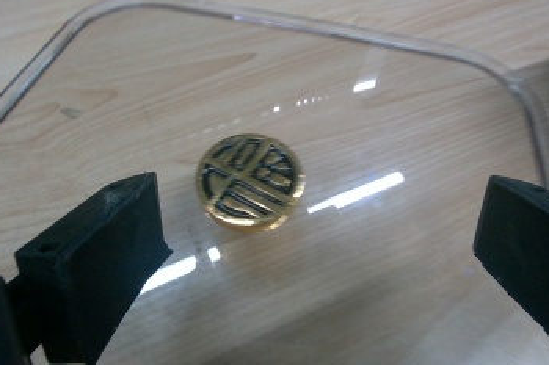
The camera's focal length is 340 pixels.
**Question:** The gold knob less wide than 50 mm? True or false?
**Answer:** True

